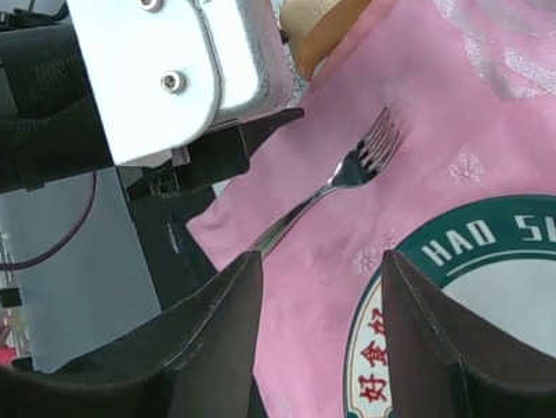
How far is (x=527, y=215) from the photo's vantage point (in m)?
0.205

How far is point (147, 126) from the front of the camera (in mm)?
135

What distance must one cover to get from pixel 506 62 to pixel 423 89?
44 mm

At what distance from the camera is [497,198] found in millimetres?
210

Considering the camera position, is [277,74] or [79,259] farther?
[79,259]

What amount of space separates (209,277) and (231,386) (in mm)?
324

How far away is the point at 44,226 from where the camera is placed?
0.729 meters

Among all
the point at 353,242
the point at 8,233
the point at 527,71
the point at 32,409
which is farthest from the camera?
the point at 8,233

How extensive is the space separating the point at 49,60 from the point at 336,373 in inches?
8.56

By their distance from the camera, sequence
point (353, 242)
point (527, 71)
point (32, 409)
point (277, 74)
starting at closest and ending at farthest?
point (32, 409)
point (277, 74)
point (527, 71)
point (353, 242)

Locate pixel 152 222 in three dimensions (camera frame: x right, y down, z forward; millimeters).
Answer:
(-110, 11, 496)

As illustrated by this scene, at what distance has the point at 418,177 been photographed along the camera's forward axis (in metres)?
0.265

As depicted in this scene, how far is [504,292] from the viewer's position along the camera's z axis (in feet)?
0.740

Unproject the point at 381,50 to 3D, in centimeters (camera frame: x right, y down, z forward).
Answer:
(5.3, -8.1, 27.2)

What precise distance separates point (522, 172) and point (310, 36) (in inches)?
5.17

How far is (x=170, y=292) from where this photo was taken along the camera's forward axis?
0.471 meters

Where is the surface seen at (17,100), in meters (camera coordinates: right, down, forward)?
(-0.086, -0.036, 0.186)

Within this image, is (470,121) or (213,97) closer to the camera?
(213,97)

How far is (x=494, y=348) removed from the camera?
7.9 centimetres

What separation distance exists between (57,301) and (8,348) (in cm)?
25.0

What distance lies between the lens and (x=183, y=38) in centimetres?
12.7

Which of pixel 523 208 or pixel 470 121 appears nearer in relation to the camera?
pixel 523 208

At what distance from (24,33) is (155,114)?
0.093 m
